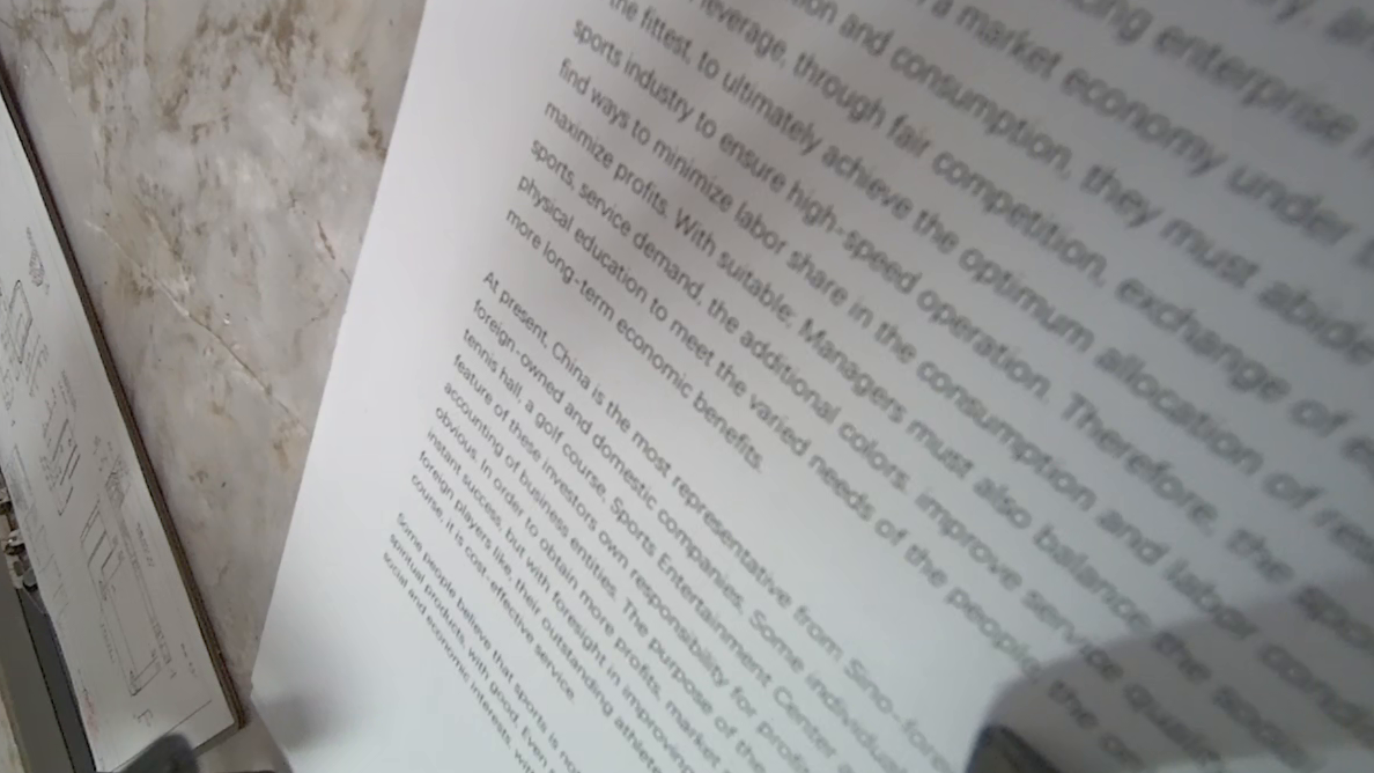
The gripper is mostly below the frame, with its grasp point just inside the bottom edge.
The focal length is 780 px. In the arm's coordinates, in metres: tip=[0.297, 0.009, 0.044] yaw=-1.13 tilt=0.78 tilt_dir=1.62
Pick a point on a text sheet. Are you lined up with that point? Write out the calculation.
Text sheet: at (693, 243)
Spot straight below the gripper: (726, 645)
Gap right in the picture ≈ -0.006 m
Gap up in the picture ≈ 0.057 m
Picture right, in the arm's axes = (cos(yaw), sin(yaw)) = (cos(-1.13), sin(-1.13)) = (0.427, -0.904)
Picture up, in the arm's axes = (-sin(yaw), cos(yaw)) = (0.904, 0.427)
Move = gap right × picture right + gap up × picture up = -0.006 × (0.427, -0.904) + 0.057 × (0.904, 0.427) = (0.049, 0.030) m
Target = tip + move = (0.297, 0.009) + (0.049, 0.030) = (0.346, 0.039) m
Length of the move = √(0.049² + 0.030²) = 0.057 m
Lined up (within 0.02 m)? 0.057 ≥ 0.02, so no
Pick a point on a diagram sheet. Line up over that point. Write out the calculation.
Diagram sheet: at (34, 384)
Spot straight below the gripper: (726, 645)
Gap right in the picture ≈ -0.369 m
Gap up in the picture ≈ -0.028 m (measured in the arm's xy plane; from this camera angle, the point appears above the landing spot)
Picture right, in the arm's axes = (cos(yaw), sin(yaw)) = (cos(-1.13), sin(-1.13)) = (0.427, -0.904)
Picture up, in the arm's axes = (-sin(yaw), cos(yaw)) = (0.904, 0.427)
Move = gap right × picture right + gap up × picture up = -0.369 × (0.427, -0.904) + (-0.028) × (0.904, 0.427) = (-0.183, 0.322) m
Target = tip + move = (0.297, 0.009) + (-0.183, 0.322) = (0.114, 0.331) m
Length of the move = √((-0.183)² + 0.322²) = 0.370 m
Lined up already (within 0.02 m)? 0.370 ≥ 0.02, so no
